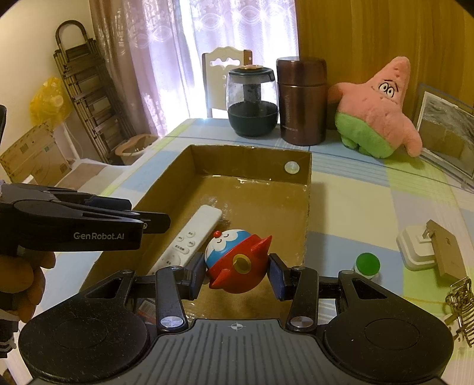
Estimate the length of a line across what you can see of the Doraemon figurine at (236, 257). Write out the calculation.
Real size ≈ 3.8 cm
Endpoints: (229, 292), (242, 230)
Size in pixels = √((242 − 229)² + (292 − 230)²) = 63 px
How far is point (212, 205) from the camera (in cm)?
35.4
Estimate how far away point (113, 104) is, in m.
1.80
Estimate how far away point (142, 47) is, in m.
1.30
